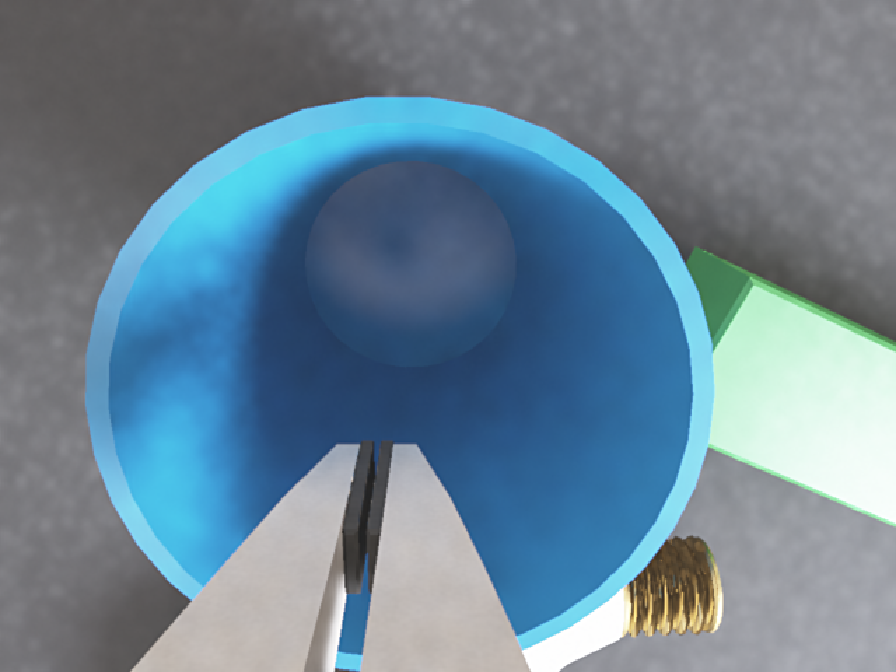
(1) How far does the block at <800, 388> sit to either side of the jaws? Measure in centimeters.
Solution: right: 9.3
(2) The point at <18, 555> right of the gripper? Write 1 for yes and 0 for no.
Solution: 0
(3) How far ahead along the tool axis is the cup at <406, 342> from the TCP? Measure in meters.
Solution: 0.080
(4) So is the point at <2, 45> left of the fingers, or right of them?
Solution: left
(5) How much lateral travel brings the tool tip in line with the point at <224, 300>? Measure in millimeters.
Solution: left: 30
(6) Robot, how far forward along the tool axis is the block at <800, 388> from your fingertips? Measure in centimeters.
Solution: 5.1
